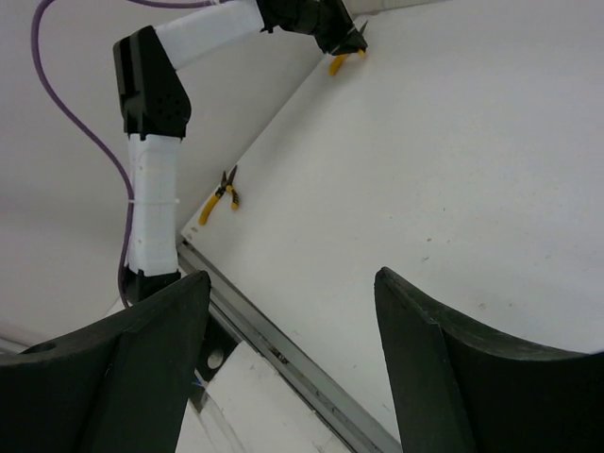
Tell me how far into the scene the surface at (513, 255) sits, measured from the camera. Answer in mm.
about 396mm
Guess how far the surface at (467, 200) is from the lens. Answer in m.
about 0.464m
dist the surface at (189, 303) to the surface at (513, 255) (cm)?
about 37.9cm
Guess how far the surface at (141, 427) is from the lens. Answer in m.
about 0.086m
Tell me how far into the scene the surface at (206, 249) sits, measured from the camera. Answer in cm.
about 73.3cm
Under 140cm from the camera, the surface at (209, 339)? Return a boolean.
true
